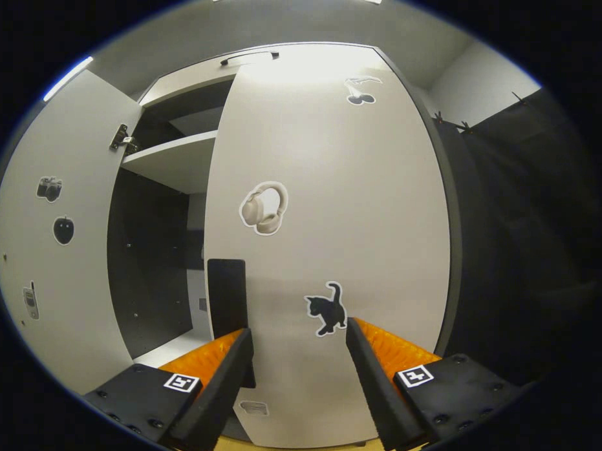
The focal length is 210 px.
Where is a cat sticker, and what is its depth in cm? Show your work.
Pixel: (326, 309)
Edge pixels: (307, 313), (343, 305)
Size in pixels = √((343 − 307)² + (313 − 305)²) = 37 px
True size ≈ 3.4 cm
Distance = focal length × true size ÷ size in pixels = 210 × 3.4 ÷ 37 = 19.3 cm
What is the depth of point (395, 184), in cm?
18.9
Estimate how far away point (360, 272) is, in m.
0.18
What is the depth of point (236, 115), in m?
0.20
